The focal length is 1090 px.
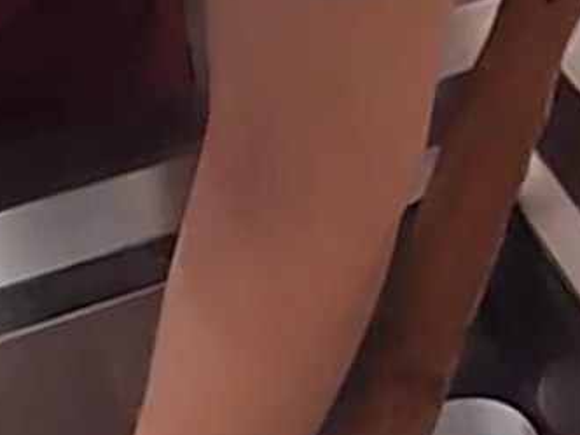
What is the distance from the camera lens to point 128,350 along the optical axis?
0.55 meters

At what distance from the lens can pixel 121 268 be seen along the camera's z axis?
44.3 cm

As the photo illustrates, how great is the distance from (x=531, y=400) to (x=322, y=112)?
0.749 feet

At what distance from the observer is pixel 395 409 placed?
1.494 ft

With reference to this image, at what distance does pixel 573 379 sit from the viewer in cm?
47.8

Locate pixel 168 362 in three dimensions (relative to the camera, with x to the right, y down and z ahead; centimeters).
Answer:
(-4.1, 5.0, 38.0)

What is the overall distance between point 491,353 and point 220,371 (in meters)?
0.20

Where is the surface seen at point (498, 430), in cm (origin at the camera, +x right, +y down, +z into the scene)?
(10.1, 10.3, 51.4)

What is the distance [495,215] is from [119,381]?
8.31 inches

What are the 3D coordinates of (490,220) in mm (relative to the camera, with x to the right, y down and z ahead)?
(83, 1, 450)

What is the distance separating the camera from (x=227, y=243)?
356 mm

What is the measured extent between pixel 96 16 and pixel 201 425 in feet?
0.84

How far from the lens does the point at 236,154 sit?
35.1 cm

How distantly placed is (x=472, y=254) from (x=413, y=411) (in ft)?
0.23

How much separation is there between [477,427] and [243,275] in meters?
0.22

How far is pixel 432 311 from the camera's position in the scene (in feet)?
1.50

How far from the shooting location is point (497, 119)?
448mm

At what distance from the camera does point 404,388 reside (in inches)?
17.95
